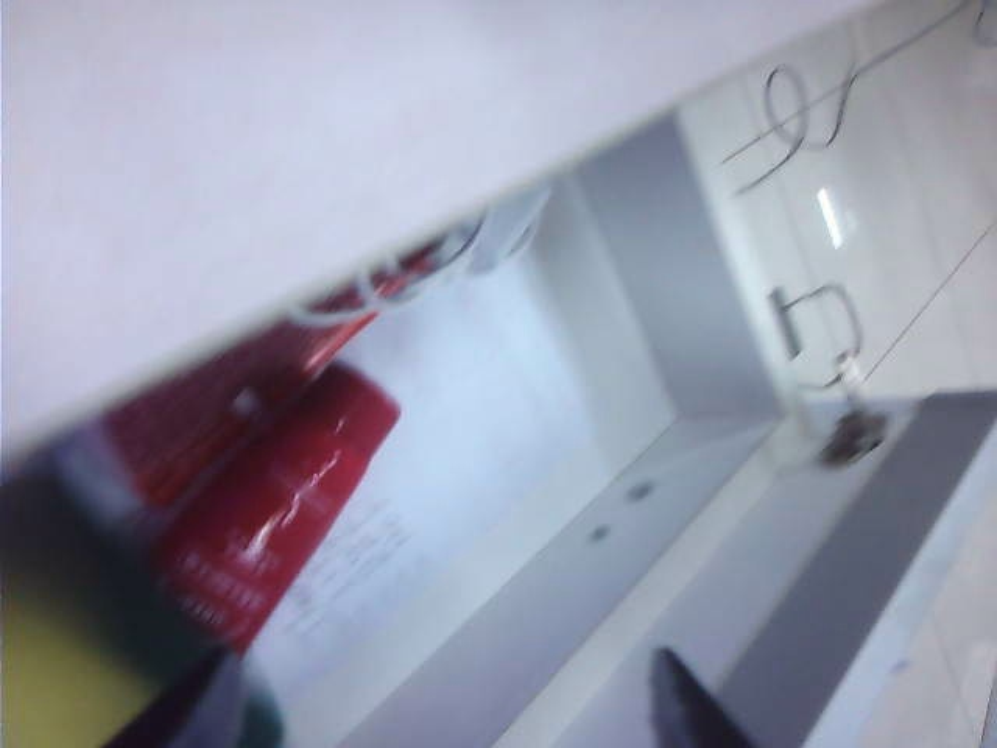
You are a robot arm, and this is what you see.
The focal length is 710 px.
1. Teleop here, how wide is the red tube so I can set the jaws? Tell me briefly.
Best guess: 3.9 centimetres.
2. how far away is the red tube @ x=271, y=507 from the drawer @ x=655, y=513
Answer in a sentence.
I get 16.9 centimetres.
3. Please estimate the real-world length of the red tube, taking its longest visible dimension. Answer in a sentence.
It's 9.0 centimetres long.
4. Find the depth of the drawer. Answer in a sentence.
Its depth is about 31.7 centimetres.
